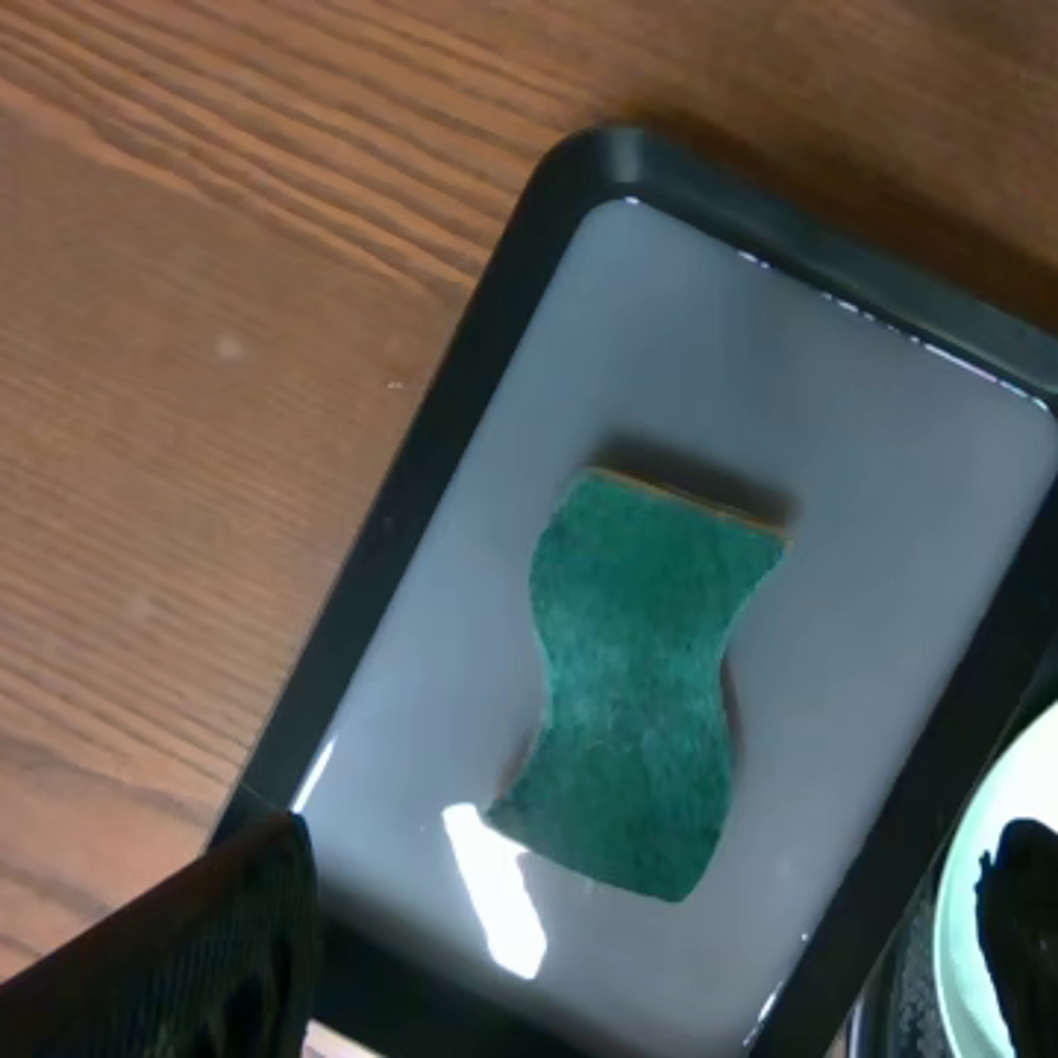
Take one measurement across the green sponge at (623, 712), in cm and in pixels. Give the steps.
True size ≈ 11.4 cm
Edge pixels: (588, 877), (670, 495)
Apparent size = √((670 − 588)² + (877 − 495)²) = 391 px
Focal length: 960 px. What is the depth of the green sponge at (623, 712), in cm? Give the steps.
Distance = focal length × true size / apparent size = 960 × 11.4 / 391 = 28.0 cm
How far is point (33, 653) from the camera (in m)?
0.32
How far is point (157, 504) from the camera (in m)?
0.31
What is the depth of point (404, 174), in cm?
30.6
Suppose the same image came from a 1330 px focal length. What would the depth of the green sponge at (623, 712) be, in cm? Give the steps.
Distance = focal length × true size / apparent size = 1330 × 11.4 / 391 = 38.8 cm
